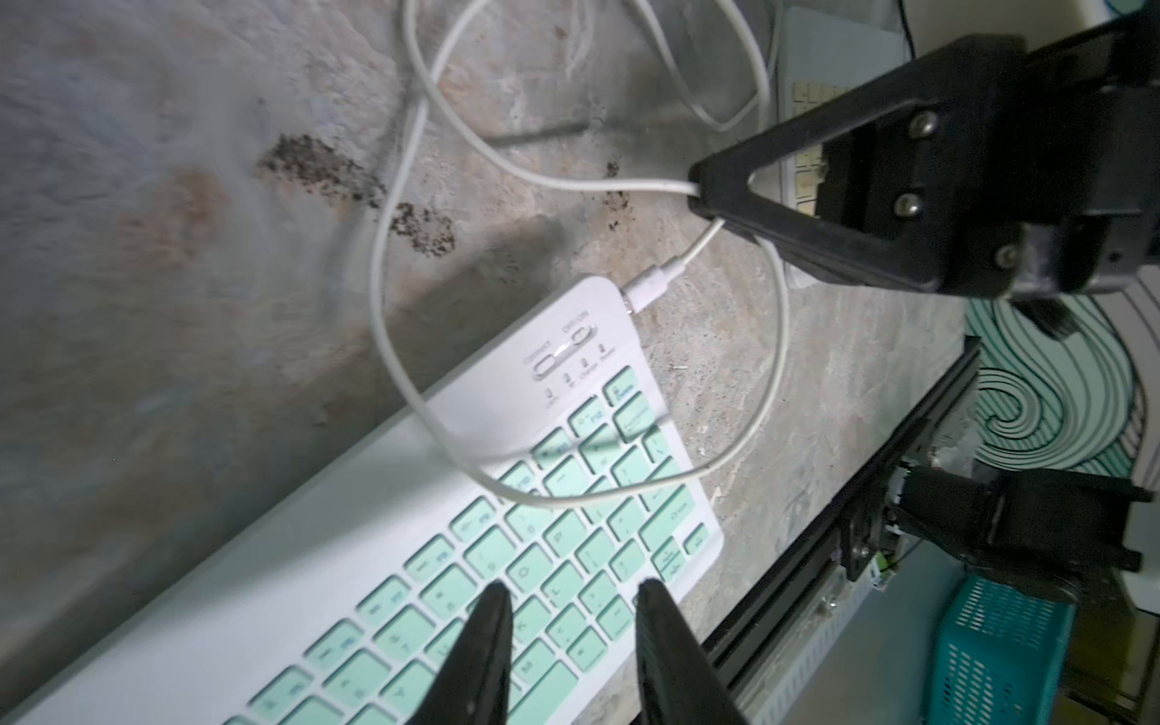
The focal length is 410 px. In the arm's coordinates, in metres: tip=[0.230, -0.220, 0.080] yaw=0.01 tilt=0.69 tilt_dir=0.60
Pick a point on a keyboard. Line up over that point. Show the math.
Keyboard: pixel (390, 515)
Spot straight below the gripper: (477, 504)
Offset right in the picture ~ -0.028 m
Offset up in the picture ~ 0.002 m
Picture right, in the arm's axes = (cos(yaw), sin(yaw)) = (cos(0.01), sin(0.01)) = (1.000, 0.010)
Picture up, in the arm's axes = (-sin(yaw), cos(yaw)) = (-0.010, 1.000)
Move = offset right * picture right + offset up * picture up = -0.028 * (1.000, 0.010) + 0.002 * (-0.010, 1.000) = (-0.028, 0.002) m
New position = tip + move = (0.230, -0.220) + (-0.028, 0.002) = (0.202, -0.218) m
Distance to move = sqrt((-0.028)**2 + 0.002**2) = 0.028 m
Lined up to begin with (within 0.02 m)? 0.028 >= 0.02, so no
